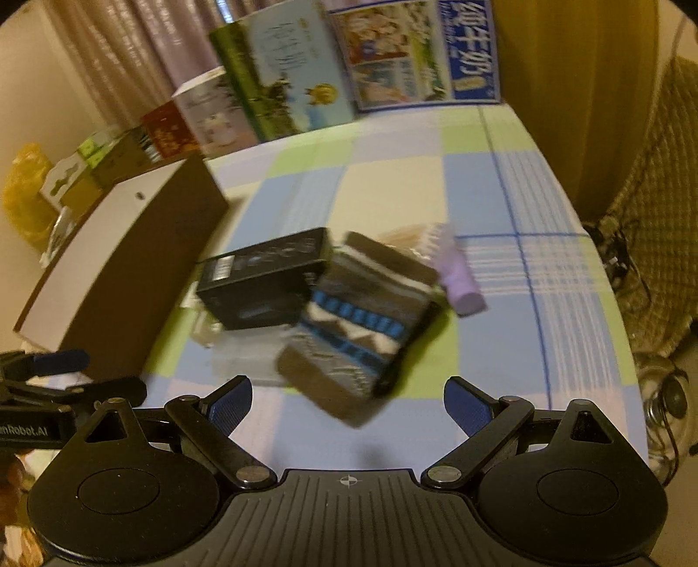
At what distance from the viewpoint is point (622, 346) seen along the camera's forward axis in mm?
212

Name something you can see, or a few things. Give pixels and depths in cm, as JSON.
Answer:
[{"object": "sock", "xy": [362, 314], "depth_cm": 26.0}]

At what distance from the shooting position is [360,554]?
3.8 centimetres

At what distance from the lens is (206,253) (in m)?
0.438

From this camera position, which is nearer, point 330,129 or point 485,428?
point 485,428

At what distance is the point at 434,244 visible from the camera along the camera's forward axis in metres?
0.296

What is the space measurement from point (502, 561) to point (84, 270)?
2.115 feet

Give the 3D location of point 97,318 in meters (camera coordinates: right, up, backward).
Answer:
(-0.269, -0.018, -0.275)

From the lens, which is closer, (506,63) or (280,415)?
(280,415)

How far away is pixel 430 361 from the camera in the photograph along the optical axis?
10.37 inches

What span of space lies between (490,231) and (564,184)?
624mm

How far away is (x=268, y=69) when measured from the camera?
464mm

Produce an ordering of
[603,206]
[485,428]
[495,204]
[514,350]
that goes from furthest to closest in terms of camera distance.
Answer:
1. [603,206]
2. [495,204]
3. [514,350]
4. [485,428]

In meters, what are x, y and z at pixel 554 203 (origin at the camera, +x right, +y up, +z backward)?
(0.248, 0.118, -0.324)

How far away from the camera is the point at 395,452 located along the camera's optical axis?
0.741 ft

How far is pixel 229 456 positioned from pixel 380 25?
2.032 feet

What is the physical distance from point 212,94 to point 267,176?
0.754 ft

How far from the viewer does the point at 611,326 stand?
22.6cm
